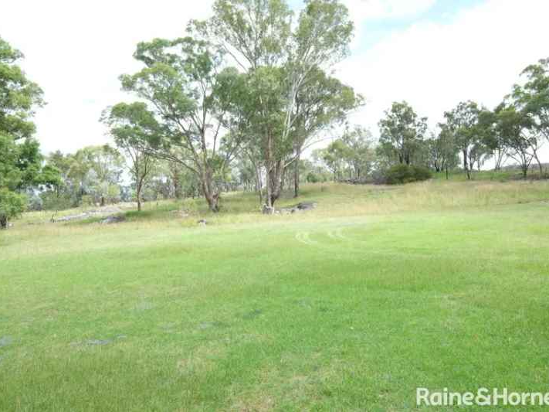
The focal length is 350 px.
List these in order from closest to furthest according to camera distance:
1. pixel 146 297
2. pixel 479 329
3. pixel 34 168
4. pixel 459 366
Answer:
pixel 459 366
pixel 479 329
pixel 146 297
pixel 34 168

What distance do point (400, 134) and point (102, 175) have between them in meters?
53.8

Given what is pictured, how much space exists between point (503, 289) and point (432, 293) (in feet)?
3.58

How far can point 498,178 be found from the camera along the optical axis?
45912 mm

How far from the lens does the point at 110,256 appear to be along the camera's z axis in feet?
35.9

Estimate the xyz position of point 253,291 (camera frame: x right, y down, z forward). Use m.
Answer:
(-0.39, 1.58, 6.45)

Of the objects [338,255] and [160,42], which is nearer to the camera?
[338,255]

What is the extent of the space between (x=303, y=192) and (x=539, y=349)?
43870 millimetres

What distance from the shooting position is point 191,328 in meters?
4.95

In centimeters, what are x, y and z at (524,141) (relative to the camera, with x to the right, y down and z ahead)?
(2945, -764, 4094)

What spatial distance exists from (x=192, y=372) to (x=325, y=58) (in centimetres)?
3189

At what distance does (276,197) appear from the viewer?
34.4 metres

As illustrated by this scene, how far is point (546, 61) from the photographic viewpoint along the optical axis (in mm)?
34276

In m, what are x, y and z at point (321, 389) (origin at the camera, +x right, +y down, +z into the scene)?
(0.45, 1.76, 3.34)

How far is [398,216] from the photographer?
61.9 ft

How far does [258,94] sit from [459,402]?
28.7 meters

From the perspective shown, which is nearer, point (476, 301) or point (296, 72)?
point (476, 301)

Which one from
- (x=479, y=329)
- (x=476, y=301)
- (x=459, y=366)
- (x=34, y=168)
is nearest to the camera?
(x=459, y=366)

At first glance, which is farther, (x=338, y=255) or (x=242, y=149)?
(x=242, y=149)

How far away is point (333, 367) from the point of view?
3.68m

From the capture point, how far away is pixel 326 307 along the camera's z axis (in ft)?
17.7

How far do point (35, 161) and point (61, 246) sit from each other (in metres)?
9.94

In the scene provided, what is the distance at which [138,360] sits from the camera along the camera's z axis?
406 cm
